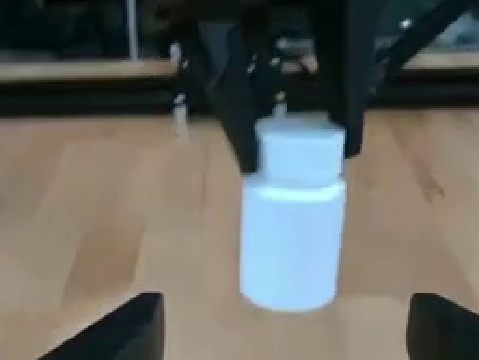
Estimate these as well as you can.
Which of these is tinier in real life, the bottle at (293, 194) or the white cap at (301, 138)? the white cap
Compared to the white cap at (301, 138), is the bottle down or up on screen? down
